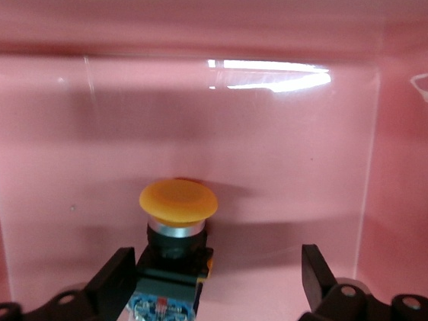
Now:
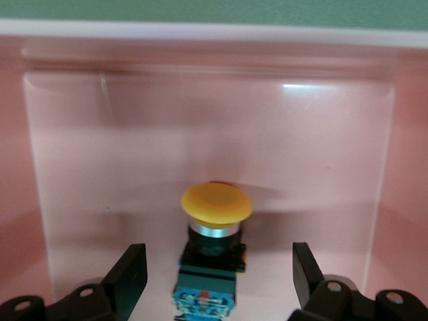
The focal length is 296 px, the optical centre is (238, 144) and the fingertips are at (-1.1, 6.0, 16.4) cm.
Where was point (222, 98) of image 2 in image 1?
[197, 85]
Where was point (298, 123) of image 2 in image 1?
[277, 112]
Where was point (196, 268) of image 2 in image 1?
[154, 272]
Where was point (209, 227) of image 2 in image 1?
[169, 226]
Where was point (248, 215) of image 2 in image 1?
[213, 213]
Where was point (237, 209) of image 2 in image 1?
[202, 206]
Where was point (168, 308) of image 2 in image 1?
[124, 316]
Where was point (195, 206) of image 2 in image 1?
[155, 203]
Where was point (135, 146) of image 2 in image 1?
[101, 137]
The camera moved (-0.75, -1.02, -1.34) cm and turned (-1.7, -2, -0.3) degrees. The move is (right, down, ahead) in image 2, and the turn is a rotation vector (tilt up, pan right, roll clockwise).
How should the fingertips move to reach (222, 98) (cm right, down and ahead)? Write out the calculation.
In image 1: (197, 85)
Lens distortion: small
With the camera's turn undone = (197, 85) rotated by (1.7, 2, 0.3) degrees = (208, 76)
Disparity in y = 76 - 98 = -22 px
Pixels from centre = 76 - 144 = -68 px
Depth = (focal length × move down - pixels from centre × move ahead) / disparity = (296 × (-1.02) - (-68) × (-1.34)) / (-22) = (-301.92 - 91.12) / (-22) = -393.04 / (-22) = 17.9 cm
Right of the camera = (x - centre x) × depth / focal length = (222 - 238) × 17.9 / 296 = -1.0 cm
Down from the camera = (y - centre y) × depth / focal length = (98 - 144) × 17.9 / 296 = -2.8 cm
Offset = (right, down, depth) - fingertips = (-1.0, -2.8, 17.9) - (-1.1, 6.0, 16.4) = (0.1, -8.8, 1.5) cm
Between the fingers? no
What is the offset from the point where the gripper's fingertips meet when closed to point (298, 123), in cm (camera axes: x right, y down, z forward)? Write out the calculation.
In image 1: (277, 112)
Lens distortion: small
With the camera's turn undone = (277, 112) rotated by (1.7, 2, 0.3) degrees = (288, 103)
Disparity in y = 103 - 123 = -20 px
Pixels from centre = 103 - 144 = -41 px
Depth = (focal length × move down - pixels from centre × move ahead) / disparity = (296 × (-1.02) - (-41) × (-1.34)) / (-20) = (-301.92 - 54.94) / (-20) = -356.86 / (-20) = 17.8 cm
Right of the camera = (x - centre x) × depth / focal length = (298 - 238) × 17.8 / 296 = 3.6 cm
Down from the camera = (y - centre y) × depth / focal length = (123 - 144) × 17.8 / 296 = -1.3 cm
Offset = (right, down, depth) - fingertips = (3.6, -1.3, 17.8) - (-1.1, 6.0, 16.4) = (4.7, -7.3, 1.4) cm
Between the fingers? no
